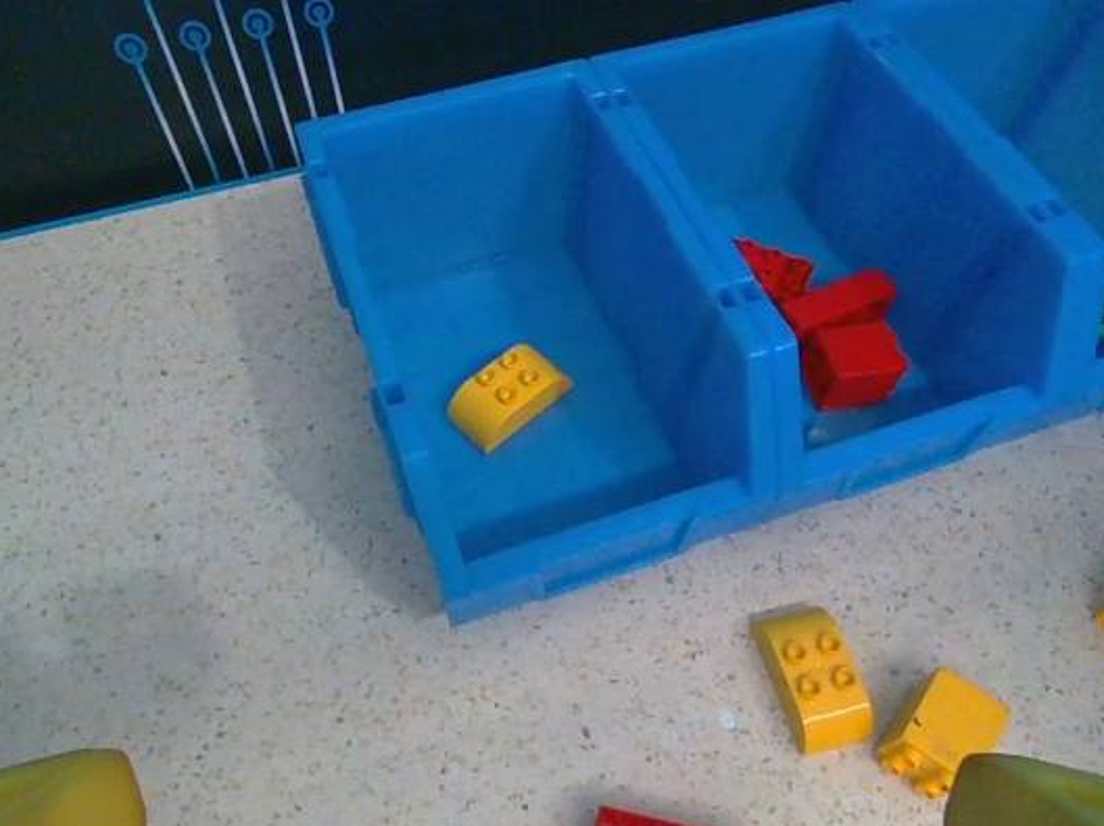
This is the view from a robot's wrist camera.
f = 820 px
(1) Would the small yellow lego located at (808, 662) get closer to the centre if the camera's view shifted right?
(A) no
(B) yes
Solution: B
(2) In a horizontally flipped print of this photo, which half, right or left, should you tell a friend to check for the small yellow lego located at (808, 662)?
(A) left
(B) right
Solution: A
